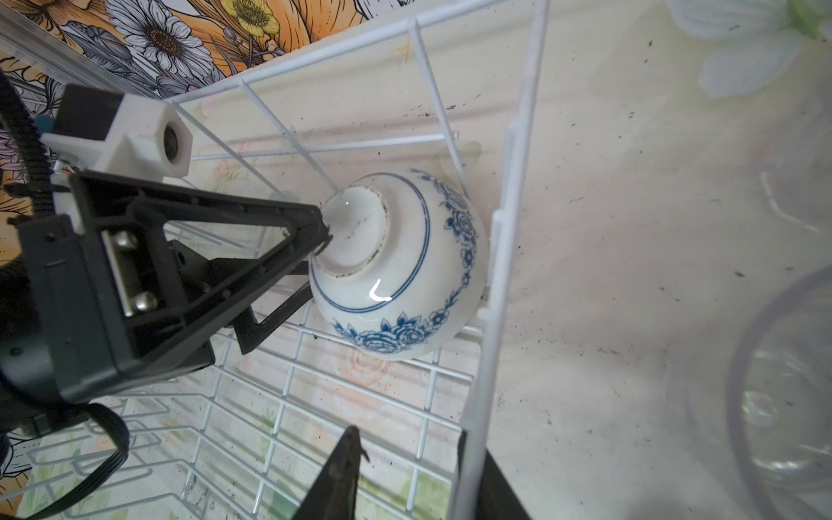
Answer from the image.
Before grasping the blue-and-white floral bowl at 397,275, what lateral and vertical alignment move is needed? (Unit: mm) Answer in JSON. Count left and up as positive. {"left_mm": 3, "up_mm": 25}
What's the forward offset of the blue-and-white floral bowl at 397,275 from the fingertips along the tool axis? (Unit: mm) Answer in JSON. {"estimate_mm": 62}
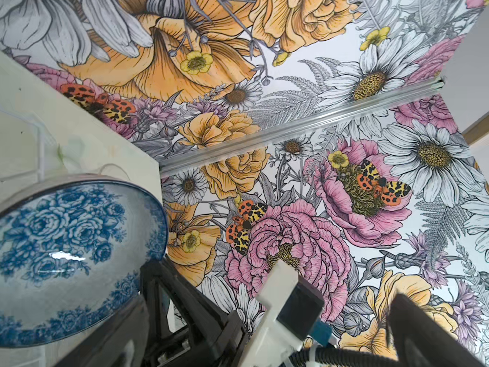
What's the forward offset of the blue-and-white floral bowl at 45,270 from the fingertips along the tool axis? (Unit: mm) Answer in JSON. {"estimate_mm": 73}
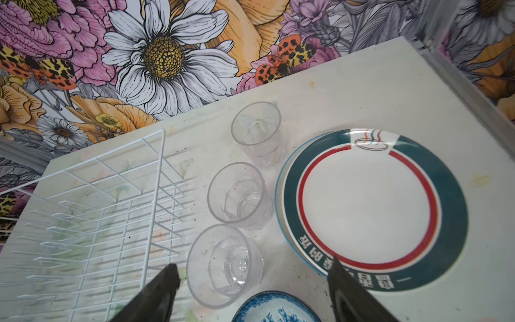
What's the forward offset of the blue-and-white floral bowl at 272,305 from the fingertips along the tool axis? (Unit: mm) Answer in JSON. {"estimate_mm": 59}
